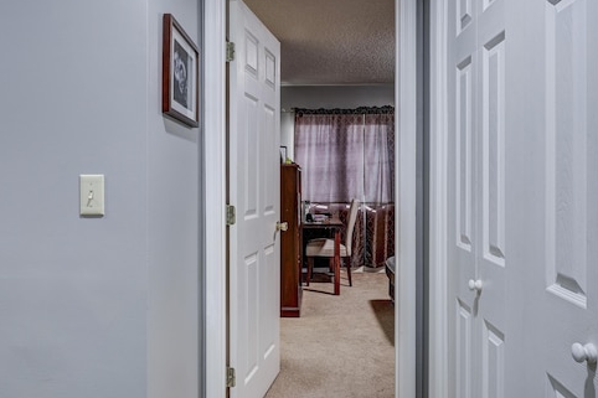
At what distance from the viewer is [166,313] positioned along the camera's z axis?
1.53 metres

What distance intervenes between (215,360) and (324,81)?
4806 millimetres

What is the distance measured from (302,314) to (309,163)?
2.71 m

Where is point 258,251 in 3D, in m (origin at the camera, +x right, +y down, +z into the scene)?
(-0.21, 0.28, 2.41)

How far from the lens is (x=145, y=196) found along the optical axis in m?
1.33

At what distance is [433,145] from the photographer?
5.66ft

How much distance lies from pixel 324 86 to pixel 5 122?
5413mm

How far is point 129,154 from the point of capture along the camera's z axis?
133cm

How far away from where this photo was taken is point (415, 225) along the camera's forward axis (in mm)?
1927

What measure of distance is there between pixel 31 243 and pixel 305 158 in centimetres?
519

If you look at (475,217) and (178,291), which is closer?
(475,217)

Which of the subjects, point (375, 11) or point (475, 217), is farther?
point (375, 11)

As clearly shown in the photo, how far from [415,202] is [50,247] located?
1360 mm

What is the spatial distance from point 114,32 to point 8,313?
0.90m

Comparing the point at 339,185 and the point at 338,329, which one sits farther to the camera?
the point at 339,185

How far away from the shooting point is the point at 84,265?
135 cm

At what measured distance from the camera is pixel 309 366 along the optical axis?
3.01 m

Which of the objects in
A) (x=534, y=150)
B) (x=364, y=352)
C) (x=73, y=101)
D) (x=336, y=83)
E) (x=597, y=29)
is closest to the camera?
(x=597, y=29)

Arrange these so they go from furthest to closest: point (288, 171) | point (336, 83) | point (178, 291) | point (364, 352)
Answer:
point (336, 83) > point (288, 171) > point (364, 352) > point (178, 291)

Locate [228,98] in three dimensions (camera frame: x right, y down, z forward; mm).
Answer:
(-332, -476, 2128)

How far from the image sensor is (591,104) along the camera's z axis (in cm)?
80

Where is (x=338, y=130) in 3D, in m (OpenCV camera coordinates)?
(0.55, -0.97, 6.38)

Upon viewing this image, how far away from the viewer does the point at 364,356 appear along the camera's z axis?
10.5 feet
